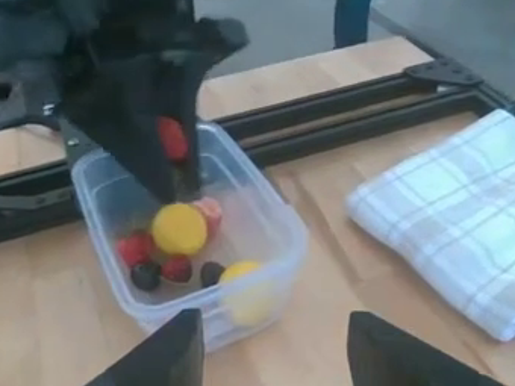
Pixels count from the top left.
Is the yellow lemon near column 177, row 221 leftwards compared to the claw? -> yes
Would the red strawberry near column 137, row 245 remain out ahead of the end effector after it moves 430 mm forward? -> no
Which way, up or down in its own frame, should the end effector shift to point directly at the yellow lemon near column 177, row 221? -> down
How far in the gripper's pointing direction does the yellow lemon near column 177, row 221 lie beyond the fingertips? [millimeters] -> 278 mm
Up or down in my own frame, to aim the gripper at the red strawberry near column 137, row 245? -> down
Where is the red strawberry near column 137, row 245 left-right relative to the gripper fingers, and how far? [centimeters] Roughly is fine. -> left by 9 cm
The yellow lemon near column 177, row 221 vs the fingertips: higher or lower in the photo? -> higher
